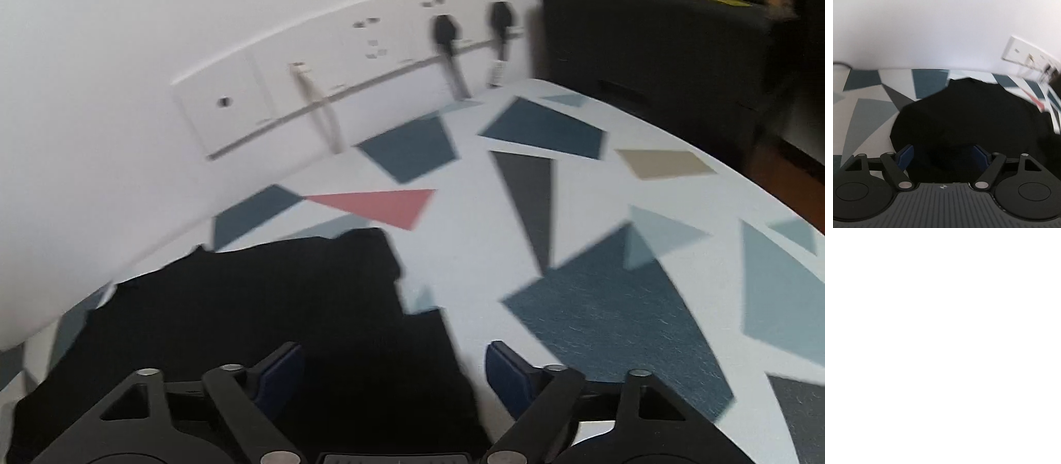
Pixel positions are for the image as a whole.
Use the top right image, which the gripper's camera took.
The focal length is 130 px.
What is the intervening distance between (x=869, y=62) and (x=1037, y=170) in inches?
15.68

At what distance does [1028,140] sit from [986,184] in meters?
0.28

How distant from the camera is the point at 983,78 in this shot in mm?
388

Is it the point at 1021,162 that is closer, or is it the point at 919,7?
the point at 1021,162

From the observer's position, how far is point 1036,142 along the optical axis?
0.905 feet

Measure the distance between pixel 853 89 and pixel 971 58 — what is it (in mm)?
342

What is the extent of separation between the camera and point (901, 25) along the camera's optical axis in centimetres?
24.1

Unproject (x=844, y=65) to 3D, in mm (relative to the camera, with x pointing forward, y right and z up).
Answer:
(261, -288, 140)

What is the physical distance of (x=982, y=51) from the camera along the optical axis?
35.6 centimetres

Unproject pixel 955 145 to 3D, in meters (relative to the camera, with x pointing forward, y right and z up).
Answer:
(0.227, 0.016, -0.056)

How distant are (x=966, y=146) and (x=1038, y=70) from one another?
1.638 feet

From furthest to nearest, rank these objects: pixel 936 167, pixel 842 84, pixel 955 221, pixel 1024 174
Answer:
pixel 842 84, pixel 936 167, pixel 1024 174, pixel 955 221

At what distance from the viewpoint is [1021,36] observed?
31.2cm

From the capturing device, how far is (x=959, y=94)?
0.31 m

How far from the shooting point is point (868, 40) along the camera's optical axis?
0.24 meters

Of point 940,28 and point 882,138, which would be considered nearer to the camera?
point 882,138

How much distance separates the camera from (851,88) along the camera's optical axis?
25.5 centimetres
